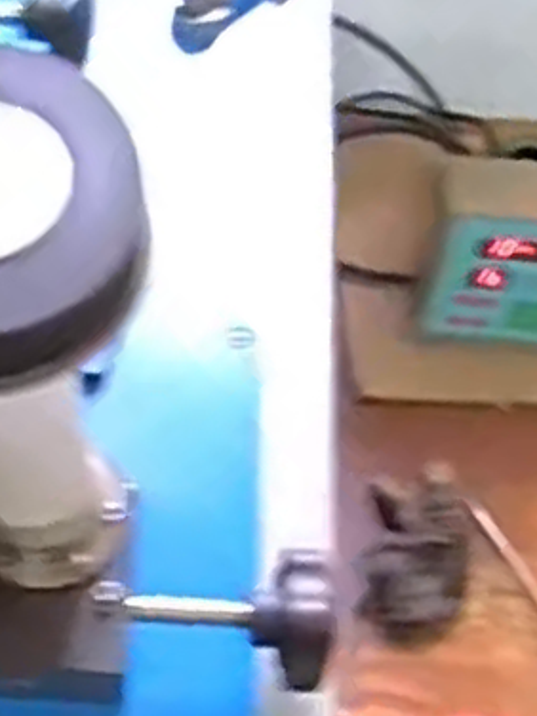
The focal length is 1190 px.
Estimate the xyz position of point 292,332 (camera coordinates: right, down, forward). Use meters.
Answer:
(0.013, -0.015, 0.687)

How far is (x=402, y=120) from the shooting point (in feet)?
3.274

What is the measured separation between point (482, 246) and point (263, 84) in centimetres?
20.5

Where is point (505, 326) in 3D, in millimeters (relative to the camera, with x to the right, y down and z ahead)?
(180, -24, 931)

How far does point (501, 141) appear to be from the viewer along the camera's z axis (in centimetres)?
100.9

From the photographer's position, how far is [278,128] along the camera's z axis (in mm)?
760

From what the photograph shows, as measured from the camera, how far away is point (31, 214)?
435 mm

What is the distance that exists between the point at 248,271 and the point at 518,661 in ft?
1.108

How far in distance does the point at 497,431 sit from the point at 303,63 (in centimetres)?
32.3

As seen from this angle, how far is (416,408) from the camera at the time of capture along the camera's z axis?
925 mm

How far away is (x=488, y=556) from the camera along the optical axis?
85.5 centimetres

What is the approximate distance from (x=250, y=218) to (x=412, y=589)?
272 millimetres

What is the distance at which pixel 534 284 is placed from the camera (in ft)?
2.917

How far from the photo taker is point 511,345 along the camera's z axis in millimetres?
957

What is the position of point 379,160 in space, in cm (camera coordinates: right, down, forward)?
(8.9, -16.0, 98.4)

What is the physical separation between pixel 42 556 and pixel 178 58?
14.36 inches

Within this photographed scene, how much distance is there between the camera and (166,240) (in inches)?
27.30

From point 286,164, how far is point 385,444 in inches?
10.29
